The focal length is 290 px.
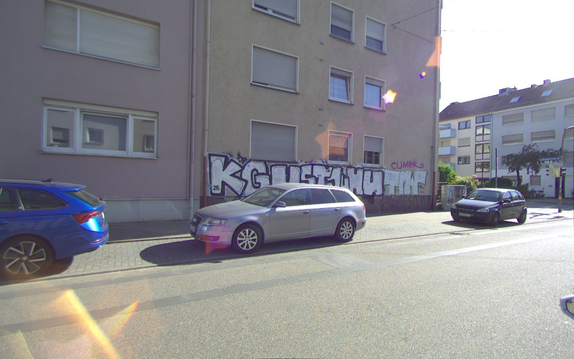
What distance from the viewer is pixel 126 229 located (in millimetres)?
7805

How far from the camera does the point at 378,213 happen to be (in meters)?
13.5

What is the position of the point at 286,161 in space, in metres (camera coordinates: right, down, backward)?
(-0.11, -0.76, -11.98)

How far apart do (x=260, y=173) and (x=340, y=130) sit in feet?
14.9

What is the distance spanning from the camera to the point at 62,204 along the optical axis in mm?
4851

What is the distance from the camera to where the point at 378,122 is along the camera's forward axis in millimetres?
14594

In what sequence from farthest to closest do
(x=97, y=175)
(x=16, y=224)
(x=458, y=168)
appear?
1. (x=458, y=168)
2. (x=97, y=175)
3. (x=16, y=224)

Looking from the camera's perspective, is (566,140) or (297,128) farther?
(566,140)

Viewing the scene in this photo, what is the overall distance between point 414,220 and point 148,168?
997 cm

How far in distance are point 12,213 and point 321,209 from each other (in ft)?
19.0

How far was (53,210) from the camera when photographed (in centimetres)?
482

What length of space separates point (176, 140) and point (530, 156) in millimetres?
39257

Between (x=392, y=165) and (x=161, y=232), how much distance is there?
11.6 metres

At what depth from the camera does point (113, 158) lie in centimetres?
885

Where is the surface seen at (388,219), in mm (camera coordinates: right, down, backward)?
(3948, 1448, -11689)

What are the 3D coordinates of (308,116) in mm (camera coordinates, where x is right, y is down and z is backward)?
(834, -2657, -12545)

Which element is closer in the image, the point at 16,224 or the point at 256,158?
the point at 16,224

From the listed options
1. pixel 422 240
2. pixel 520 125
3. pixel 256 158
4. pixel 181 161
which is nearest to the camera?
pixel 422 240

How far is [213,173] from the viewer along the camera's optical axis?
34.3 feet

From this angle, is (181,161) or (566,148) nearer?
(181,161)

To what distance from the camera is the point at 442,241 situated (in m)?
7.90

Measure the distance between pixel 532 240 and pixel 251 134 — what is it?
30.7 ft

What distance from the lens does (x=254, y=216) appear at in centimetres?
645
